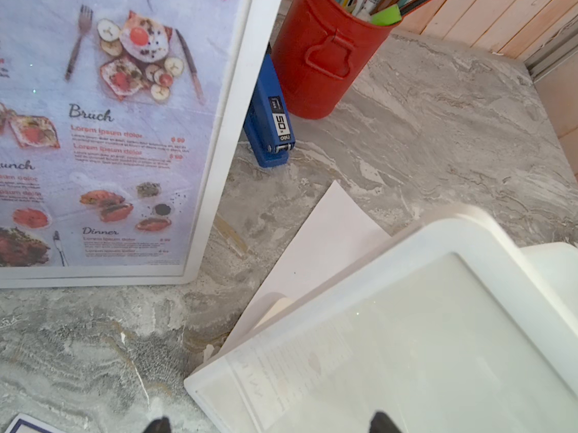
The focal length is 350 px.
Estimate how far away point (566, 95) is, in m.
0.602
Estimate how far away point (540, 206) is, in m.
0.480
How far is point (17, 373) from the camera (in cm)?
21.5
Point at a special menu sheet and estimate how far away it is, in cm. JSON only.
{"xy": [16, 52], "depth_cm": 12.1}
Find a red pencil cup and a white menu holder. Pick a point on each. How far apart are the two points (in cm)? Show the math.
Red pencil cup: at (324, 45), depth: about 29.3 cm
White menu holder: at (468, 334), depth: about 11.1 cm
Gap across the image: about 18.0 cm
Depth gap = 29.3 - 11.1 = 18.2 cm
Total distance = sqrt(gap across the image^2 + depth gap^2) = sqrt(18.0^2 + 18.2^2) = 25.6 cm
